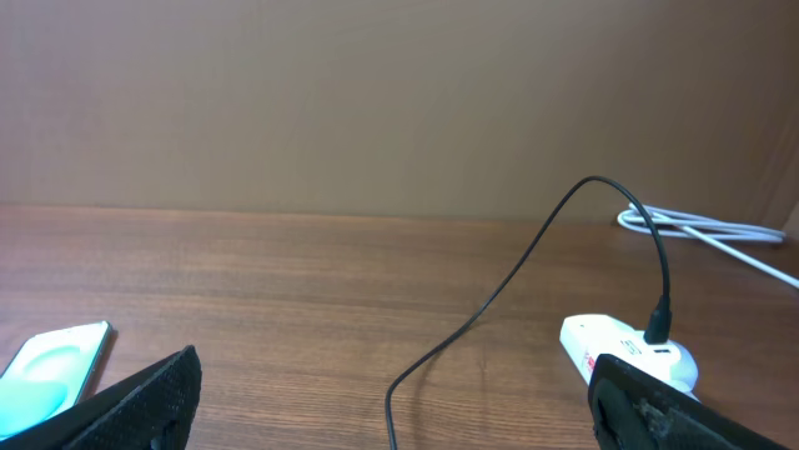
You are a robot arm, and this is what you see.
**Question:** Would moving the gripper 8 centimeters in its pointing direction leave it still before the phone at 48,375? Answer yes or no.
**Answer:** yes

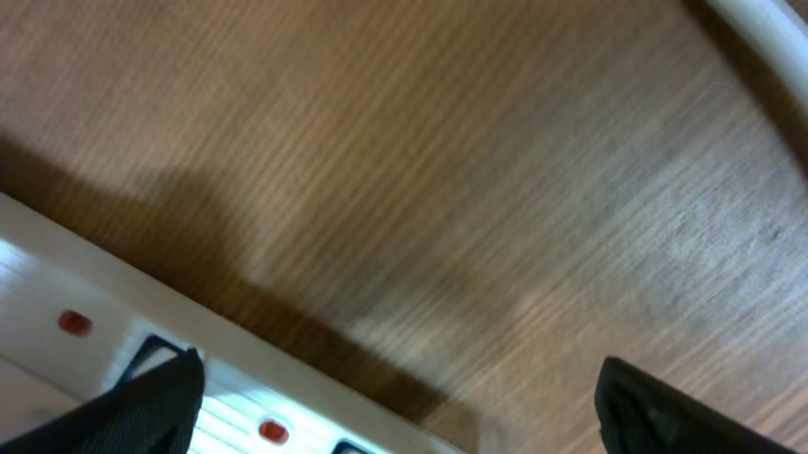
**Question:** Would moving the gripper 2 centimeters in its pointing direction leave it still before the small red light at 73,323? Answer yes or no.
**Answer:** no

